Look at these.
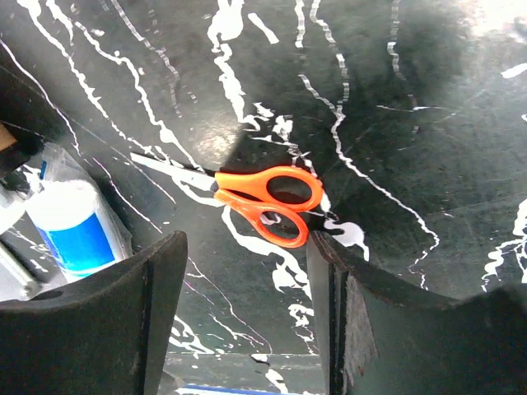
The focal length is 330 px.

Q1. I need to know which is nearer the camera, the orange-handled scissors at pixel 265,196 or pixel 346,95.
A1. pixel 346,95

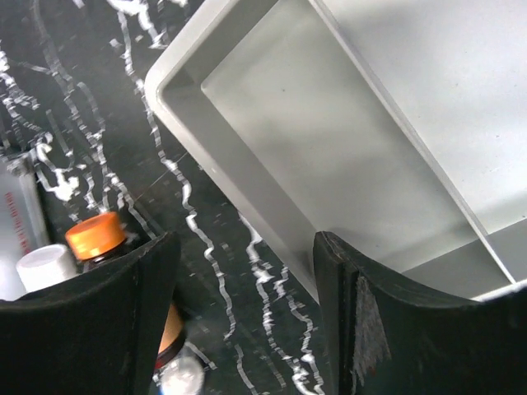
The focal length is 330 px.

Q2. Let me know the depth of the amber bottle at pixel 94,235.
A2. 17.9 cm

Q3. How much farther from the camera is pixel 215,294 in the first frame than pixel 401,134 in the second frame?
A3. 7.2 cm

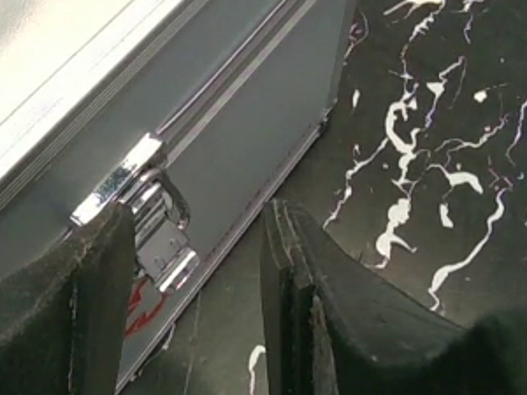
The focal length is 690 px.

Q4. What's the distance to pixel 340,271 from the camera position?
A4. 10.1 cm

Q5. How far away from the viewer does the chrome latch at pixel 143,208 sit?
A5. 15.9 cm

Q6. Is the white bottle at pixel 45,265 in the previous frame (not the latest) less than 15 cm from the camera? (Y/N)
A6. N

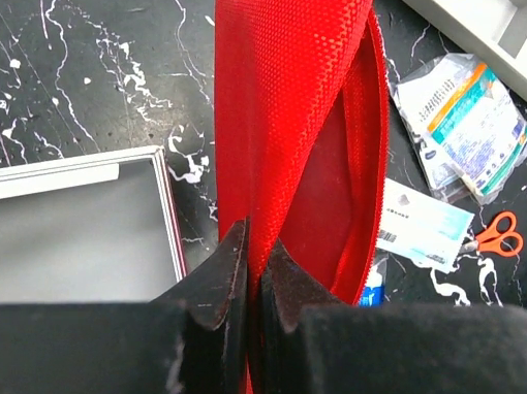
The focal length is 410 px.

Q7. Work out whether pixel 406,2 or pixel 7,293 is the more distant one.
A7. pixel 406,2

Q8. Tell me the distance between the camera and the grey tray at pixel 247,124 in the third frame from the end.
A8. 15.9 cm

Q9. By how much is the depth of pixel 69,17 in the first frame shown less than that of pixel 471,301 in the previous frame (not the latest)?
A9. 16.0 cm

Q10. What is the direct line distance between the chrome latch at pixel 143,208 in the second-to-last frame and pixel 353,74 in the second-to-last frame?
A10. 19.6 cm

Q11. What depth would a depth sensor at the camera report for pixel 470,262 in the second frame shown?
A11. 14.4 cm

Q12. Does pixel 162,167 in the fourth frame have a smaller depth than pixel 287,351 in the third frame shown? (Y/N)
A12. N

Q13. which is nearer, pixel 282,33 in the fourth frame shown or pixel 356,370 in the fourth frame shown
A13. pixel 356,370 in the fourth frame shown

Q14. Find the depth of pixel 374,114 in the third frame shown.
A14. 32.0 cm

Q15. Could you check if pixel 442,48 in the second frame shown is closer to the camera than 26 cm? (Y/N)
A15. Y

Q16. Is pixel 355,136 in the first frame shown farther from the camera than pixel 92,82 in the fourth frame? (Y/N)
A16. N

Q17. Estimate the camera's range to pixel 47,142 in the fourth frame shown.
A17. 28.8 cm

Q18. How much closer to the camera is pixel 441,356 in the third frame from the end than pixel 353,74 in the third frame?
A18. 27.6 cm

